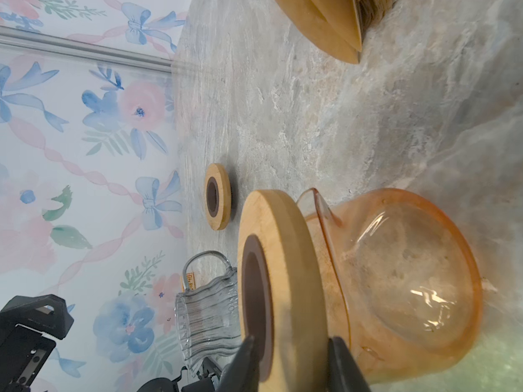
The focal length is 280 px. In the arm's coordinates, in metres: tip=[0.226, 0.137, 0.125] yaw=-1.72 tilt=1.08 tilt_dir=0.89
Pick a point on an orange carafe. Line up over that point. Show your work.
Orange carafe: pixel (403, 284)
Spot straight below the gripper: (289, 352)
Error right in the image ≈ -0.038 m (as if seen from straight overhead; perspective puts the point's pixel right of the landing spot)
Error up in the image ≈ -0.008 m (as if seen from straight overhead; perspective puts the point's pixel above the landing spot)
Image right, in the arm's axes = (cos(yaw), sin(yaw)) = (cos(-1.72), sin(-1.72)) = (-0.149, -0.989)
Image up, in the arm's axes = (-sin(yaw), cos(yaw)) = (0.989, -0.149)
Move = error right · image right + error up · image up = -0.038 · (-0.149, -0.989) + (-0.008) · (0.989, -0.149) = (-0.002, 0.039) m
Target = tip + move = (0.226, 0.137) + (-0.002, 0.039) = (0.224, 0.176) m
Distance to move = √((-0.002)² + 0.039²) = 0.039 m
Already lined up (within 0.02 m)? 0.039 ≥ 0.02, so no
